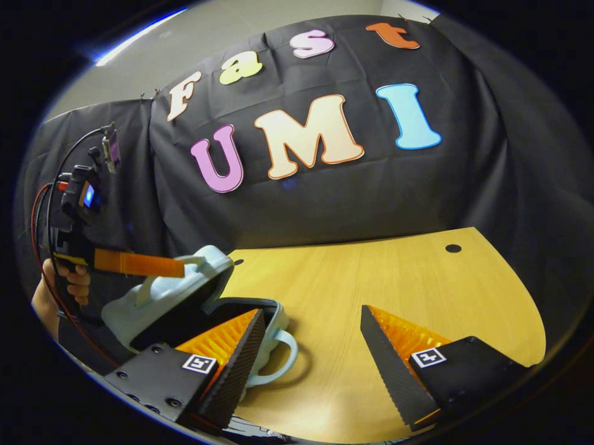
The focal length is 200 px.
Question: From where the camera stands, is the table near <408, 278> or the point at <359, 112> closer?
Answer: table near <408, 278>

Question: distance from camera to the point at <470, 183> (centimetres)? A rough figure will do. Number only.
Answer: 53

Question: What depth does the camera see the point at <199, 141> at (centimetres)? A rough figure will do. Number only.
Answer: 81

Question: If I'm looking through this camera, how far away is the point at <177, 250> (centimetres)? A rough figure will do. Number only.
Answer: 103

Question: How far is the point at <386, 190> from me, looking through this camera (centimetres)? A rough figure will do. Number only.
Answer: 66

Question: how far away is the point at <380, 104> from the camera in this shot
Report lengths in centimetres. A rough figure will do. Number only.
Answer: 55

